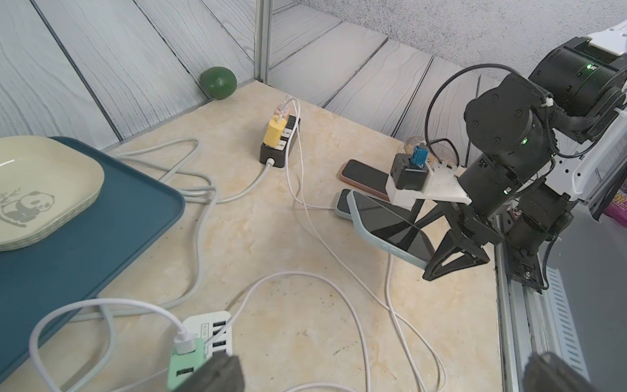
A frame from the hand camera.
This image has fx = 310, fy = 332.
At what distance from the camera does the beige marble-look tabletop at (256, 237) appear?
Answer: roughly 0.481 m
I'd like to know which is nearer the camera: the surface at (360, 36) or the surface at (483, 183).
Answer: the surface at (483, 183)
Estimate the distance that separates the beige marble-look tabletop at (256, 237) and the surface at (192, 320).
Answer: roughly 0.134 m
